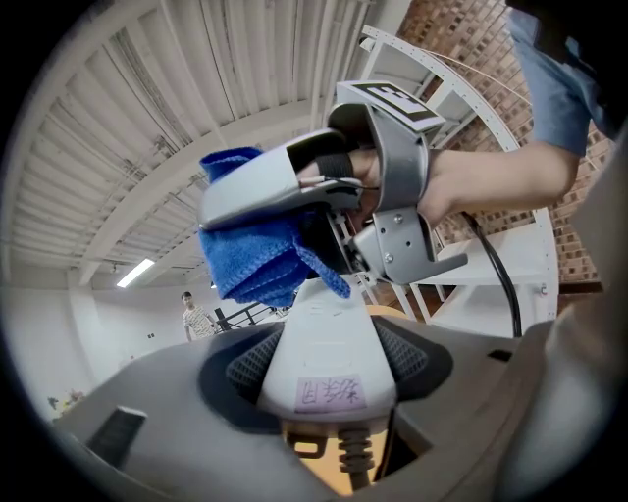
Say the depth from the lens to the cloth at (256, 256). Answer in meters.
~0.091 meters
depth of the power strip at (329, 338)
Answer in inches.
~2.3 inches
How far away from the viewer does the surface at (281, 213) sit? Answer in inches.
~3.7 inches
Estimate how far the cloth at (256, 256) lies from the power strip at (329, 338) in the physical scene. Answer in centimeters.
~6.5 centimeters
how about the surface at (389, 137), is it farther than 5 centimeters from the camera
yes
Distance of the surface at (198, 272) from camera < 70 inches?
no
